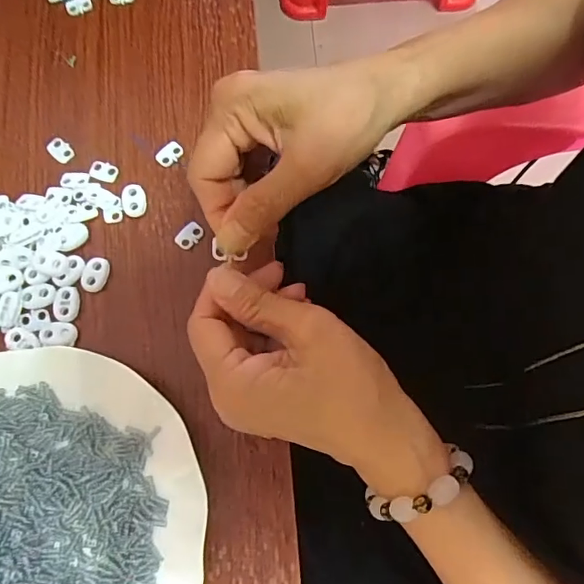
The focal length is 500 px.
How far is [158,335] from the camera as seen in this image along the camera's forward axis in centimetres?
32.1

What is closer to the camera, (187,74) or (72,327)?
(72,327)

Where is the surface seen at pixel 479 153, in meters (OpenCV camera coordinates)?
(0.160, -0.118, 0.425)

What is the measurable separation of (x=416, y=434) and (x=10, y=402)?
229mm

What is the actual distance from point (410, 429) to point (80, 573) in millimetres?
199

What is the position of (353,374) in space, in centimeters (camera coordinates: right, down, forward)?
(2.8, 3.8, 22.6)

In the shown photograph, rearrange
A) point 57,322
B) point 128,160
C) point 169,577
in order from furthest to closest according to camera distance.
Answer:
point 128,160
point 57,322
point 169,577

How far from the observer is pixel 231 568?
287 mm

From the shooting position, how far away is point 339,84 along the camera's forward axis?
23.4cm

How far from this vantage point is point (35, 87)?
0.354 metres

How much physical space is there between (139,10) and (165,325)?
0.796 ft

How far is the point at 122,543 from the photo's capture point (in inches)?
10.83

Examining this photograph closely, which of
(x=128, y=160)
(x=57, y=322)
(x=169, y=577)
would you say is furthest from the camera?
(x=128, y=160)

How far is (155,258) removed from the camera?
1.078 ft

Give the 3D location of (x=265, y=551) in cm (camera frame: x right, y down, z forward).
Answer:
(-1.5, 15.0, 28.8)

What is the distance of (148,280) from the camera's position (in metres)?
0.327

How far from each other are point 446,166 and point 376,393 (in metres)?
0.279

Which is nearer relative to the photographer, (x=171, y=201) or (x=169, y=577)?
(x=169, y=577)

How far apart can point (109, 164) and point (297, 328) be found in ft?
0.654

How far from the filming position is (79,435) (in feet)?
0.955

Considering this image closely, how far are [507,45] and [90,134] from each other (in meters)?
0.273

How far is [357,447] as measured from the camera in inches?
8.97

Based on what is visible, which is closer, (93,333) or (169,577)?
(169,577)
